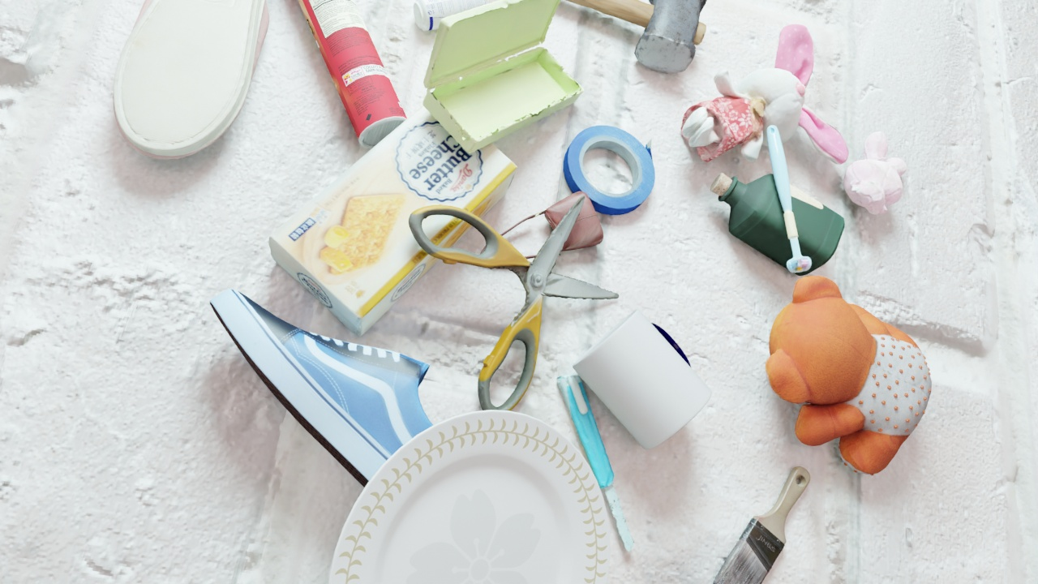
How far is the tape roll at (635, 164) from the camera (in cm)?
75.2
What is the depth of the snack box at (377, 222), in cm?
66.4
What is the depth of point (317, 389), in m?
0.55
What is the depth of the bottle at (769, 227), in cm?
75.4
